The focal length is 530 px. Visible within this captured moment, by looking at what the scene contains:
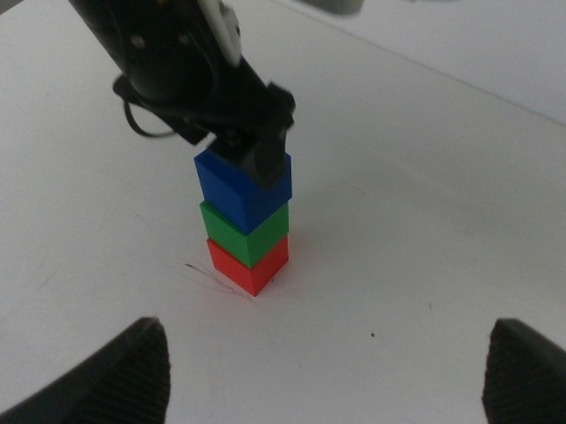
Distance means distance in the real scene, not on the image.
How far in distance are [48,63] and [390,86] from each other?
423 millimetres

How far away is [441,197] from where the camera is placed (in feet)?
1.81

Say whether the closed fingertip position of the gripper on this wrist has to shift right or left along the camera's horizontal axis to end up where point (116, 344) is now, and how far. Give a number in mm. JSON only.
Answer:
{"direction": "left", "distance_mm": 42}

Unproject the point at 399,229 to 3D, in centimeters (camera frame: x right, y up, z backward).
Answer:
(11.7, -1.7, -53.2)

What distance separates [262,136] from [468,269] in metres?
0.29

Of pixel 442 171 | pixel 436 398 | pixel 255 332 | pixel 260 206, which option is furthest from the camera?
pixel 442 171

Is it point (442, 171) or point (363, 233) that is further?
point (442, 171)

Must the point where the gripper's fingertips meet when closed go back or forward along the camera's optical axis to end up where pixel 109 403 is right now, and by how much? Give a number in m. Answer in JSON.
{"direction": "back", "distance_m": 0.032}

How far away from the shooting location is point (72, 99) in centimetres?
63.7

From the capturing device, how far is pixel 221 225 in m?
0.42

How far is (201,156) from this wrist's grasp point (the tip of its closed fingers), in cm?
29.0

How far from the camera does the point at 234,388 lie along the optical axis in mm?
448

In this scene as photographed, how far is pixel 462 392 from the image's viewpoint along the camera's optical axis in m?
0.44

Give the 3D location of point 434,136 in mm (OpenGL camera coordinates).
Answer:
(172, 86, -602)

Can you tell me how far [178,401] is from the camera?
1.454ft

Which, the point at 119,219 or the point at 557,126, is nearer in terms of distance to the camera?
the point at 119,219

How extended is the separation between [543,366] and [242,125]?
0.23 m

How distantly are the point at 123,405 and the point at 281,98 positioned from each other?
0.24 m

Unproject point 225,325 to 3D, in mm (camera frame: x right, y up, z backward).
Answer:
(-51, -101, -478)

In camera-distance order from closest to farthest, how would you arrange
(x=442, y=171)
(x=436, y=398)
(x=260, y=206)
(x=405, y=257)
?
(x=260, y=206) < (x=436, y=398) < (x=405, y=257) < (x=442, y=171)

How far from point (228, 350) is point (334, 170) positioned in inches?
8.82

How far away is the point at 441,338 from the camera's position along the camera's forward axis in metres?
0.47

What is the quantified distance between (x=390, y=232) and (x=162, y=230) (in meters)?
0.23

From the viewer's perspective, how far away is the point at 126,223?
1.771 ft

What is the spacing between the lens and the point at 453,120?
0.61m

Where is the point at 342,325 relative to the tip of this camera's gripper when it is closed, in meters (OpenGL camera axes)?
(0.042, -0.070, -0.357)

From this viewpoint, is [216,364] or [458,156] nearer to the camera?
[216,364]
